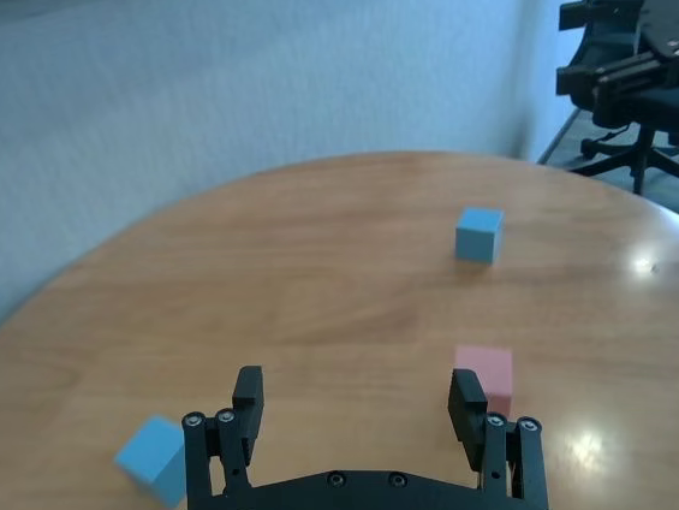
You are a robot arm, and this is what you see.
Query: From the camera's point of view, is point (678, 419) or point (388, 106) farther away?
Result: point (388, 106)
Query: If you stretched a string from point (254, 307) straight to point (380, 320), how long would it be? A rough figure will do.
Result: 10 cm
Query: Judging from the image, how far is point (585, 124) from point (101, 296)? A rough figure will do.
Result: 244 cm
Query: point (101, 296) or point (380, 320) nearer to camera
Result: point (380, 320)
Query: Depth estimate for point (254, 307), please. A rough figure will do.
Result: 37 cm
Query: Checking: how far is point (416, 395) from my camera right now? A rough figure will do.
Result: 28 cm
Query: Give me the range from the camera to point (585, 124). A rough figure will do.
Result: 229 cm
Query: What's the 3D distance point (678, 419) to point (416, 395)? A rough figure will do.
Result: 14 cm
